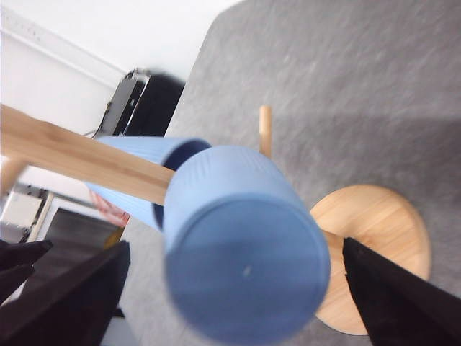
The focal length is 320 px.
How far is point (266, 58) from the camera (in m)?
0.631
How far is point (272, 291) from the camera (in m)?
0.109
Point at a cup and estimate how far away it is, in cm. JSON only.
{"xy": [247, 257], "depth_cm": 10.6}
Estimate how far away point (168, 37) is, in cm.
129.4
